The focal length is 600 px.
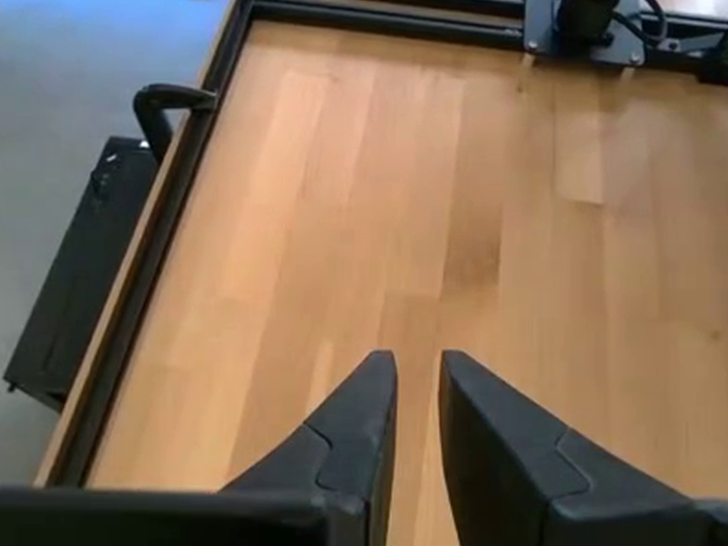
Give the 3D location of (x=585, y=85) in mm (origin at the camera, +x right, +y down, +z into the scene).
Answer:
(237, -201, 636)

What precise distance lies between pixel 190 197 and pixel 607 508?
536 millimetres

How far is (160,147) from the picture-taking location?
0.617m

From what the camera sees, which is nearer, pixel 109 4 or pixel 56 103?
pixel 56 103

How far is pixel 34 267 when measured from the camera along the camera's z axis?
56.21 inches

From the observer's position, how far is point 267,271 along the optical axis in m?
0.516

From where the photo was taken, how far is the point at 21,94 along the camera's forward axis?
1713 mm

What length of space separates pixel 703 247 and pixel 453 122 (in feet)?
0.860

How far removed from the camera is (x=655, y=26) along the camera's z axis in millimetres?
652

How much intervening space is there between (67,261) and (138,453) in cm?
54.7

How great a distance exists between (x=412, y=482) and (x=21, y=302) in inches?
49.96

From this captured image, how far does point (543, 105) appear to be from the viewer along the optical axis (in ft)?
2.032

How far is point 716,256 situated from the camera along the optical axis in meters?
0.536

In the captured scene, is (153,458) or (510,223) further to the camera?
(510,223)

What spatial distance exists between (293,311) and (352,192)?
0.132m

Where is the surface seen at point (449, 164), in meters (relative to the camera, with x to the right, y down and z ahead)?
(0.083, -0.105, 0.578)

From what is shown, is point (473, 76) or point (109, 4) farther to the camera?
point (109, 4)

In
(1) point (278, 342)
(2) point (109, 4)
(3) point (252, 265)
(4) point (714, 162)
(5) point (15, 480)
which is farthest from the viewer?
(2) point (109, 4)

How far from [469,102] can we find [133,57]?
1.508 m

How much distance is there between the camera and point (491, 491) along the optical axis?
7.5 centimetres

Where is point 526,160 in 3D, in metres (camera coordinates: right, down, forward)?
(0.159, -0.110, 0.583)

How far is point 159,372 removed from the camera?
1.539ft

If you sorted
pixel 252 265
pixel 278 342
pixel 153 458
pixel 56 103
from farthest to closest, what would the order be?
1. pixel 56 103
2. pixel 252 265
3. pixel 278 342
4. pixel 153 458
